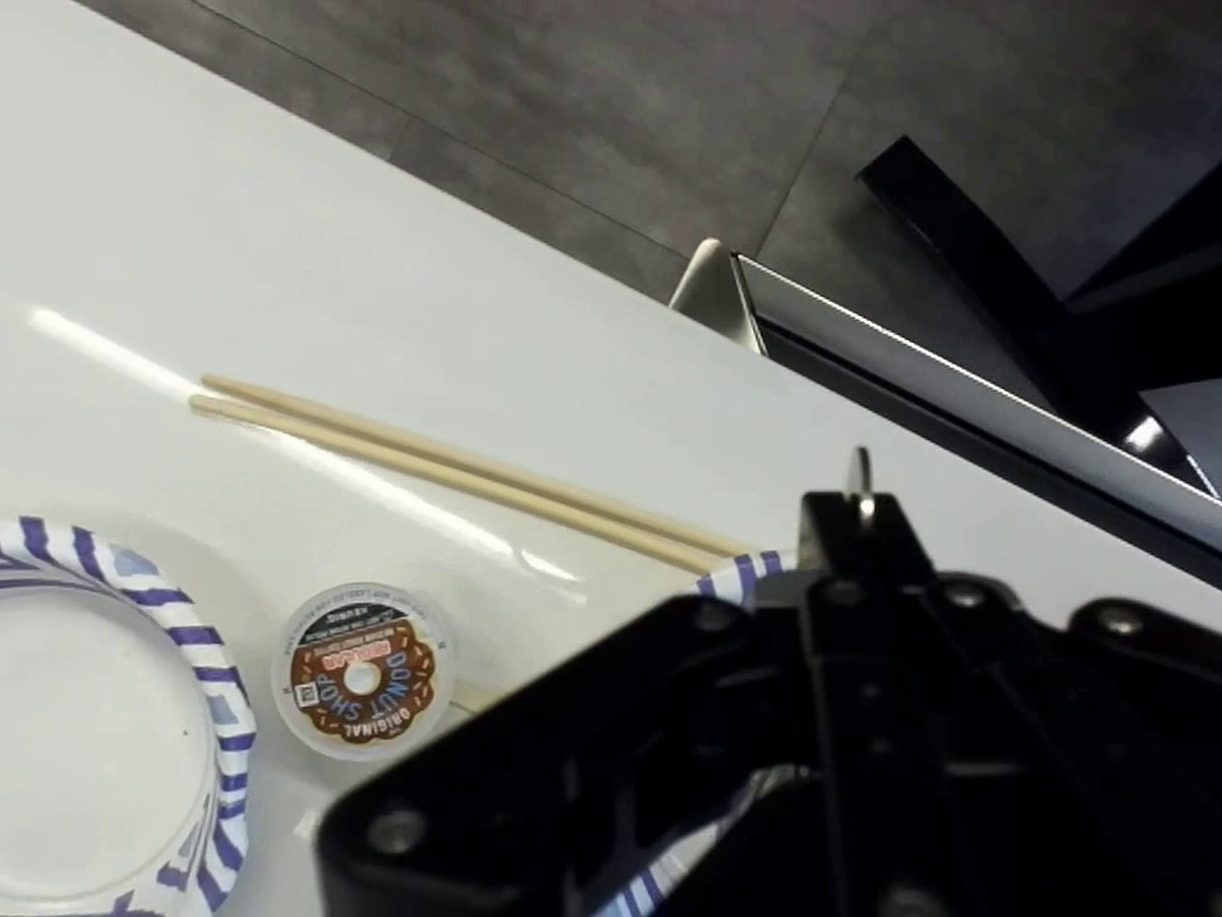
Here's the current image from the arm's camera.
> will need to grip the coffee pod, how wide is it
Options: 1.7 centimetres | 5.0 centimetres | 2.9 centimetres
5.0 centimetres
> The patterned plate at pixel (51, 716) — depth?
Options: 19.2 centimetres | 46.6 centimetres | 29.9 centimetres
29.9 centimetres
